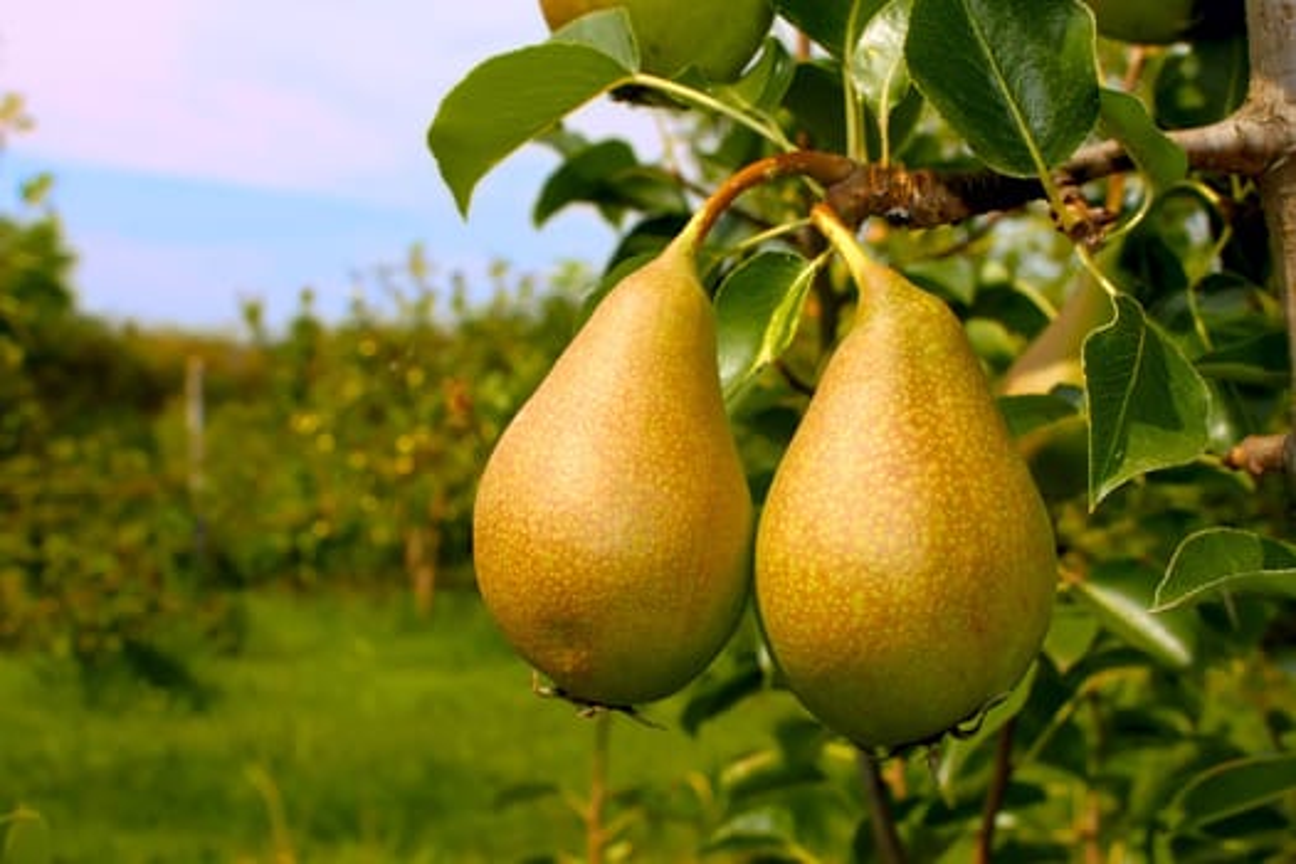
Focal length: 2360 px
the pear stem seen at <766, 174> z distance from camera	0.543 m
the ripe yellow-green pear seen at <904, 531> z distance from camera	0.495 m
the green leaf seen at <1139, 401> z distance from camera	0.531 m
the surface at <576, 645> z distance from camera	0.518 m
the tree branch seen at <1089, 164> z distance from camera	0.576 m
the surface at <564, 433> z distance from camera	0.523 m
